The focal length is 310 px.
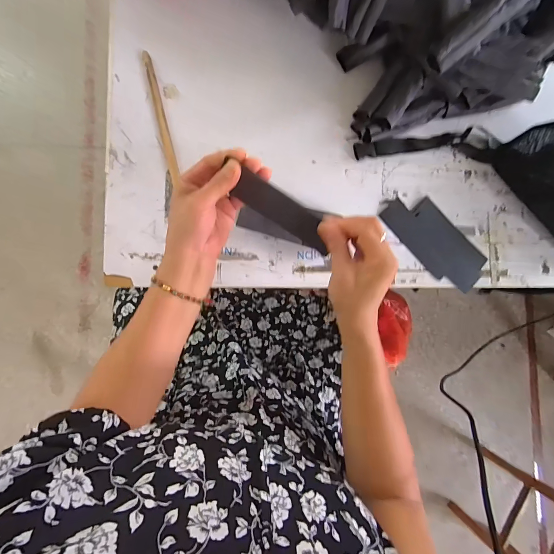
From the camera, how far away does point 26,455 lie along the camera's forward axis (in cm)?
23.3

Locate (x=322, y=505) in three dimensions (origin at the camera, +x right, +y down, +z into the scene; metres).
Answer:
(0.037, 0.186, 0.255)

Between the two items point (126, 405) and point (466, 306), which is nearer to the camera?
point (126, 405)

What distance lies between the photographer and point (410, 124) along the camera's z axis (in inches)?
20.45

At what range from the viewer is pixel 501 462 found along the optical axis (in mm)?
1280

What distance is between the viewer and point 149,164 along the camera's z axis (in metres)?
0.470

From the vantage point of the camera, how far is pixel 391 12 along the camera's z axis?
0.438 m

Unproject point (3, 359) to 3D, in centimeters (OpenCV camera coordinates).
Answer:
(-101.1, 30.5, 116.0)

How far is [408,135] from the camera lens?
52.9 cm

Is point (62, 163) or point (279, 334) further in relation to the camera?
point (62, 163)

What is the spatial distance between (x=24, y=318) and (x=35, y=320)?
4.3 centimetres

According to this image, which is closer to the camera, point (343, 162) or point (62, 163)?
point (343, 162)

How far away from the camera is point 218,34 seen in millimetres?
499

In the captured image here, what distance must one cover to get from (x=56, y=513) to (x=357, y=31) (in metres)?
0.615

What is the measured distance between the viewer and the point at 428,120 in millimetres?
529

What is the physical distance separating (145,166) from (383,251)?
369 mm

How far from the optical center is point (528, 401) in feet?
4.578

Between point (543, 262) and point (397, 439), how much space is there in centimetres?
43.6

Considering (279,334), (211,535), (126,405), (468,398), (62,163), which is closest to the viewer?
(211,535)

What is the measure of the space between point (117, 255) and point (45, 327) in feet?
3.134

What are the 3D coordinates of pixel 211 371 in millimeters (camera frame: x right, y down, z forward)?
(-103, 148, 493)

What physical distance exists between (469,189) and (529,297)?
49.38 inches

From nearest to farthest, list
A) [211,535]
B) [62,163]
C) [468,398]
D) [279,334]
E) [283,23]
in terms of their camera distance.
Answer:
1. [211,535]
2. [283,23]
3. [279,334]
4. [62,163]
5. [468,398]
